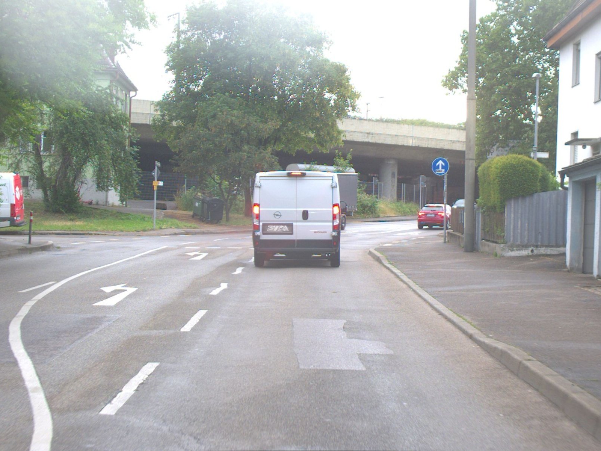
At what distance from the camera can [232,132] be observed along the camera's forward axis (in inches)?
2775

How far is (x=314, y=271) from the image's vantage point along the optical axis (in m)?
27.5

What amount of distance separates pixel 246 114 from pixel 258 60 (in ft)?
12.0

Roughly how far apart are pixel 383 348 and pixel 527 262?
55.2 ft

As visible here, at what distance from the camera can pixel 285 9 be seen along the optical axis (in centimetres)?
7545

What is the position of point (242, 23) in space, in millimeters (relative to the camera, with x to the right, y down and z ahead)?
(-3348, -11568, 74378)

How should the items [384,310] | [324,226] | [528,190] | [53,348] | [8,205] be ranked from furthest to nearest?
1. [8,205]
2. [528,190]
3. [324,226]
4. [384,310]
5. [53,348]

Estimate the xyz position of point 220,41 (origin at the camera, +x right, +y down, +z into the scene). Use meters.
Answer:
(-4.63, -10.60, 74.56)

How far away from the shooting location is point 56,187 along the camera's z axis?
214ft

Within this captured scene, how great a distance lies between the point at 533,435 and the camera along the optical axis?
339 inches

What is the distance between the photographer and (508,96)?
60600 mm

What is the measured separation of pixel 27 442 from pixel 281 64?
66.4m

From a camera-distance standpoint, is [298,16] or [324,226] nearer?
[324,226]

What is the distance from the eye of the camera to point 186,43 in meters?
75.3

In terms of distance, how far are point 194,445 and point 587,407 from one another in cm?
281

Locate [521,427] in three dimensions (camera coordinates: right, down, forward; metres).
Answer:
(1.52, 1.38, 8.88)

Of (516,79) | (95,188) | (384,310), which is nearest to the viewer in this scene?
(384,310)

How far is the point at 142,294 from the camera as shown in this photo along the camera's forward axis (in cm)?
2044

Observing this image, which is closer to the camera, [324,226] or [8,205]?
[324,226]

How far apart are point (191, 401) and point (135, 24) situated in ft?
71.0

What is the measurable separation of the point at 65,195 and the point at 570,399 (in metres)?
57.4

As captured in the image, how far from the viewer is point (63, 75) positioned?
28.2 metres

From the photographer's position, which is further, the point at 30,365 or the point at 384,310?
the point at 384,310
